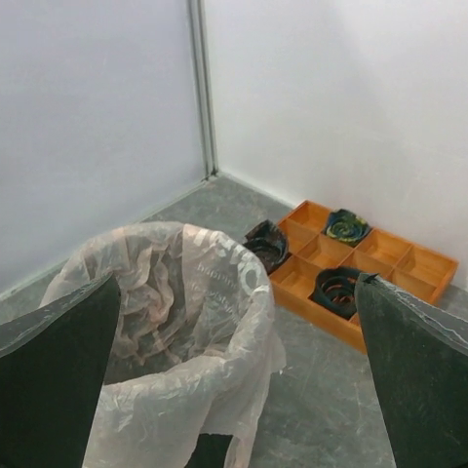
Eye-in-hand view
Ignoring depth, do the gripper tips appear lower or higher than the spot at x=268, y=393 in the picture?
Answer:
higher
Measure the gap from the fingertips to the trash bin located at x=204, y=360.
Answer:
9.7 inches
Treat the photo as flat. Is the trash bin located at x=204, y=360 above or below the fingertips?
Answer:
below
